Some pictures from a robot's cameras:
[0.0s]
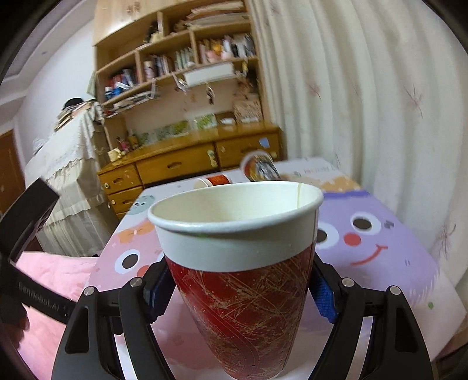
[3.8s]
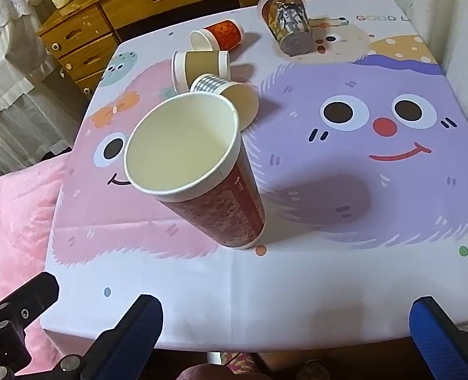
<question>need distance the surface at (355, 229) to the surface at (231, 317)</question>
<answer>17.2cm</answer>
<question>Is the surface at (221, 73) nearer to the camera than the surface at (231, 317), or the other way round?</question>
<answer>The surface at (231, 317)</answer>
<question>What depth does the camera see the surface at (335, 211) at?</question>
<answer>33.2cm</answer>
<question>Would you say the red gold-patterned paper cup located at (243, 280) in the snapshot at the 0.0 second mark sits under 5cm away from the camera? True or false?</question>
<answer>False</answer>
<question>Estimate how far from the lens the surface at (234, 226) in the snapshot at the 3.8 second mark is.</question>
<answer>27.4cm</answer>
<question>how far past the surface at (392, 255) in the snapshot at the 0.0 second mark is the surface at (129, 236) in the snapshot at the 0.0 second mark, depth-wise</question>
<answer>16.4cm</answer>
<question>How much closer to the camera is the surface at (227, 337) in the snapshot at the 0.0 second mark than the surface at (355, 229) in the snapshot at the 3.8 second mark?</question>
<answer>24.1cm</answer>
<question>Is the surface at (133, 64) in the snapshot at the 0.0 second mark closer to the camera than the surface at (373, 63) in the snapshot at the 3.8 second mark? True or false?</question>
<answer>False</answer>
